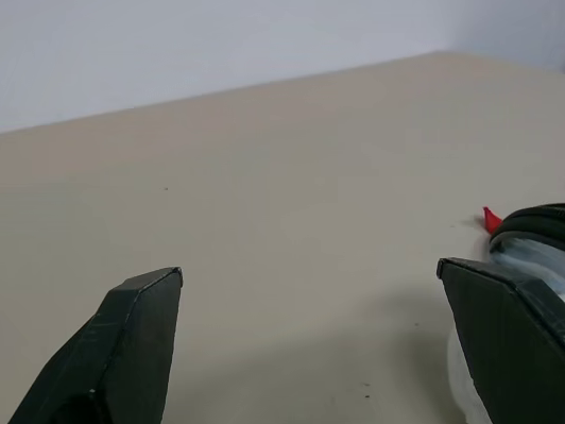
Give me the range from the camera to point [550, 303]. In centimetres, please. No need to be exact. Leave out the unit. 7
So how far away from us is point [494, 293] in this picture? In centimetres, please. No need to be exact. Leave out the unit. 8
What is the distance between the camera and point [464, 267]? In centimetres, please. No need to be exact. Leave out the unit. 10
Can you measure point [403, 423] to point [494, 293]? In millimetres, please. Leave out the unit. 135
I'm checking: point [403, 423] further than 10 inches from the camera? no
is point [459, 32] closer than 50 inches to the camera yes
